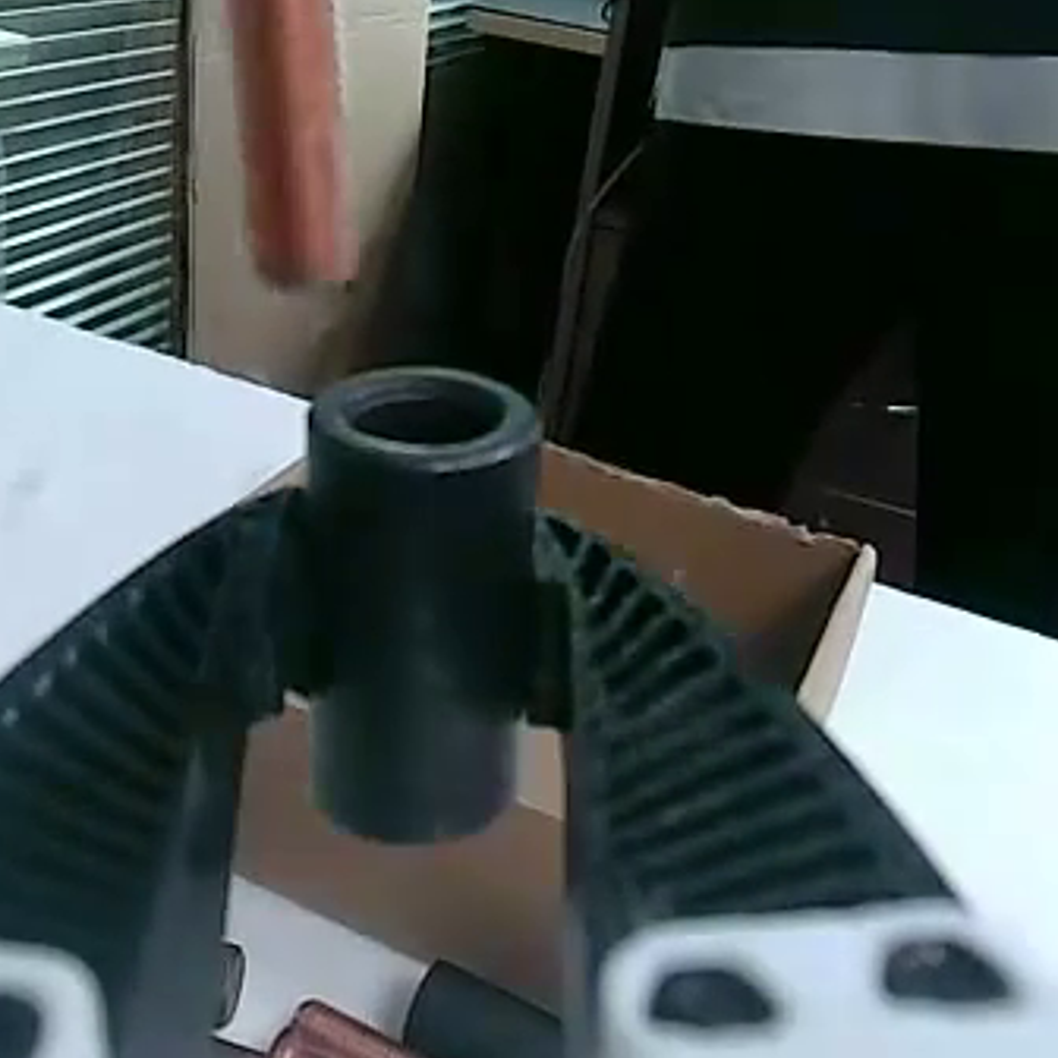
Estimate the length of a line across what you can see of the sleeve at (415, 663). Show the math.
Physical span ≈ 4.5 cm
Endpoints: (415, 369), (415, 842)
Span in pixels = 842 − 369 = 473 px
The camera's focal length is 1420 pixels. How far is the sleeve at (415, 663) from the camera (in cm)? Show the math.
Depth = focal length × physical span / span in pixels = 1420 × 4.5 / 473 = 13.5 cm
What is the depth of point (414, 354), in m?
1.57
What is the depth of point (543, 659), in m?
0.13
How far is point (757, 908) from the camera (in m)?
0.08
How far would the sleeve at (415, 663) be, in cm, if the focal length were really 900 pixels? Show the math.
Depth = focal length × physical span / span in pixels = 900 × 4.5 / 473 = 8.6 cm
